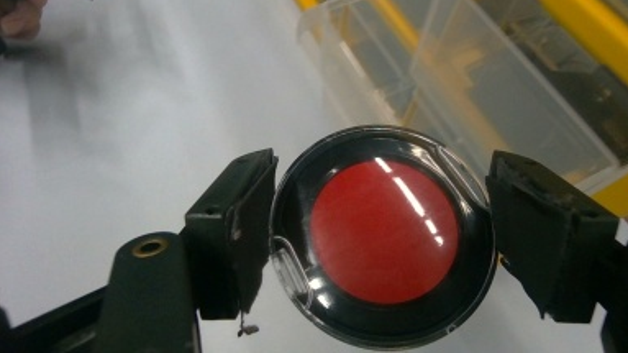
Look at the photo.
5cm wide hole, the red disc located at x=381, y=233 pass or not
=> yes
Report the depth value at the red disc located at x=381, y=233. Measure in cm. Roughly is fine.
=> 8
